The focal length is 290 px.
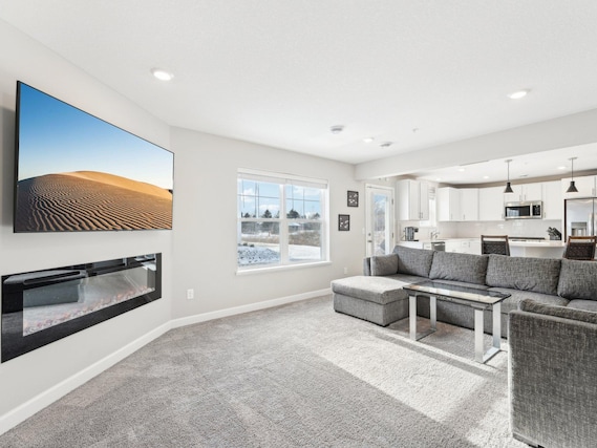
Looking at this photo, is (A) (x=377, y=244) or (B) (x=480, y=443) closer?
(B) (x=480, y=443)

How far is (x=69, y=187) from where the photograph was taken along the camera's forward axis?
208 centimetres

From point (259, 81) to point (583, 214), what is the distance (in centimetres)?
671

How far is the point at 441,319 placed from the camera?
354cm

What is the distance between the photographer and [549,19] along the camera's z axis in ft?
5.50

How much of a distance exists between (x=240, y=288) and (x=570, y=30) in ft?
13.0

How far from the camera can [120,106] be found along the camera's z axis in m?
2.69

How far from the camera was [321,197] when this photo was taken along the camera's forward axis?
17.0ft

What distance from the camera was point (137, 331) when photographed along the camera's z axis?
291 cm

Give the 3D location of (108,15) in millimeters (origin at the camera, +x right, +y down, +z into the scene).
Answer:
(-1096, -1206, 1676)

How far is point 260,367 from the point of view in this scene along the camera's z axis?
247 centimetres

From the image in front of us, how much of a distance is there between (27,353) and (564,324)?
3.13 m

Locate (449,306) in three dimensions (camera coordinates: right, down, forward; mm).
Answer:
(1824, 1001, 3445)

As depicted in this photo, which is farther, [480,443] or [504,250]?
[504,250]

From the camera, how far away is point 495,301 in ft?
8.67

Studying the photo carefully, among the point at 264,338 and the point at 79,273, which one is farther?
the point at 264,338

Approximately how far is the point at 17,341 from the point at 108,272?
80 centimetres

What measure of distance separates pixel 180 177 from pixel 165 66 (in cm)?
152

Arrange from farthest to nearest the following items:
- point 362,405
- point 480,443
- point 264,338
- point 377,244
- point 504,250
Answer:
point 377,244 → point 504,250 → point 264,338 → point 362,405 → point 480,443

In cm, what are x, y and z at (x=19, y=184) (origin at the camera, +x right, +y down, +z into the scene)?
(-167, -24, 174)

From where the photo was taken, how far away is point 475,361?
252 centimetres

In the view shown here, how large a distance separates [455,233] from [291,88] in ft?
24.0

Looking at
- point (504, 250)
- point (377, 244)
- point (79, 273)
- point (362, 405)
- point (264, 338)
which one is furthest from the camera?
point (377, 244)
